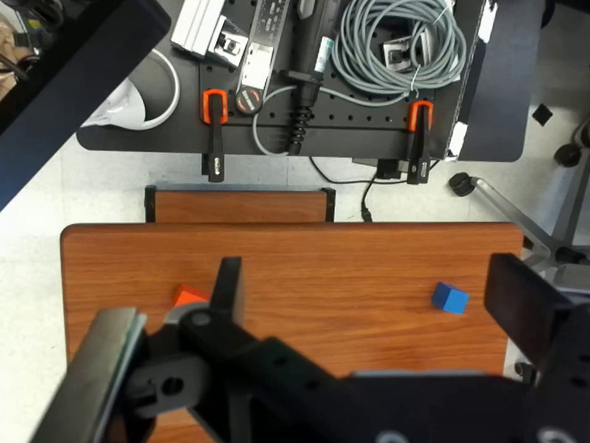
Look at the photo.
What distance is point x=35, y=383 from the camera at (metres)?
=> 1.277 metres
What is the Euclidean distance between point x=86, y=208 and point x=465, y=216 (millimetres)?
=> 1173 millimetres
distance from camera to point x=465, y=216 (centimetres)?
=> 151.7 centimetres
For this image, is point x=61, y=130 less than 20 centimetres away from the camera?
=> no
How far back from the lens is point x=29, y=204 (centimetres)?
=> 117.8 centimetres
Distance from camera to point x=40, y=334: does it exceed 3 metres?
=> no
